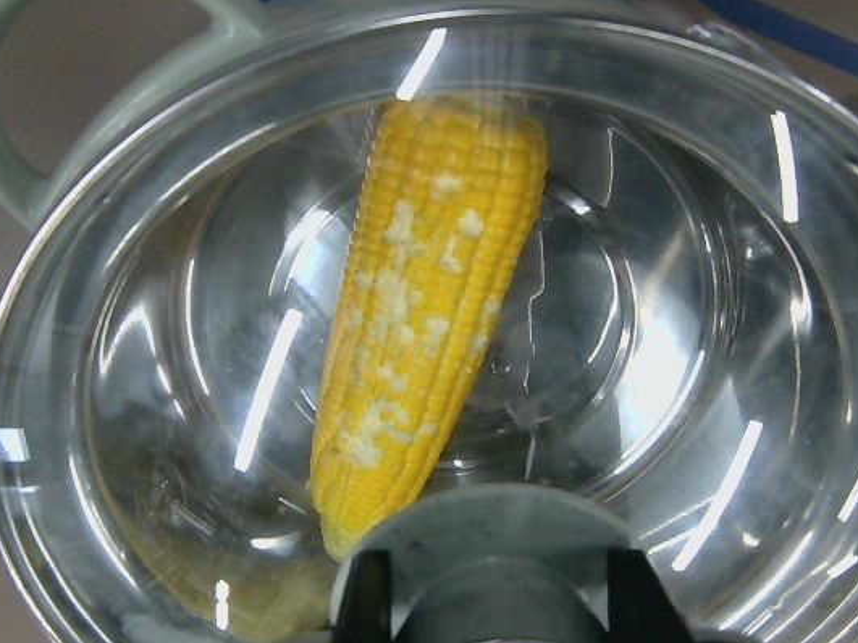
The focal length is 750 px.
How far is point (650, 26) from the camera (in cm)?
14.7
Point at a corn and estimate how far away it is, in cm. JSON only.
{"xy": [451, 191], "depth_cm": 19.7}
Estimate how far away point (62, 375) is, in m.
0.18
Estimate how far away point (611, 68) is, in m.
0.15
